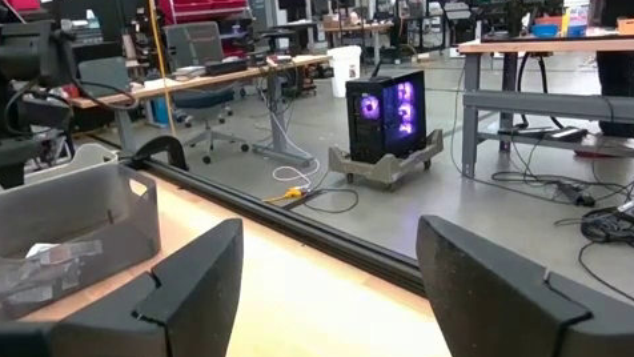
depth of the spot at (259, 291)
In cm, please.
The estimated depth of the spot at (259, 291) from the camera is 41.6 cm.

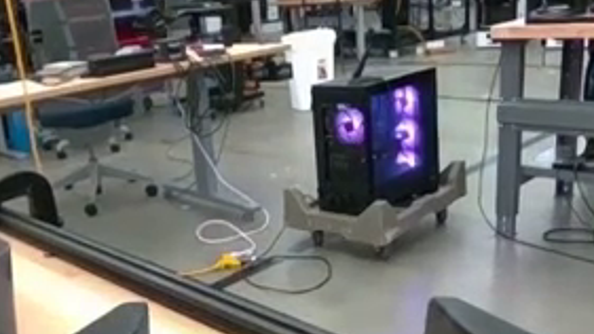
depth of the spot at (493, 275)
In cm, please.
The estimated depth of the spot at (493, 275) from the camera is 225.8 cm.

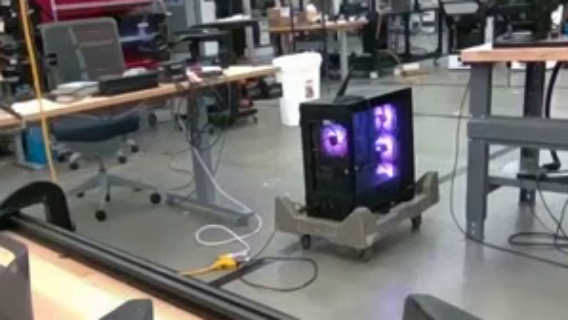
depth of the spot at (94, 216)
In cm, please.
The estimated depth of the spot at (94, 216) from the camera is 318.1 cm.

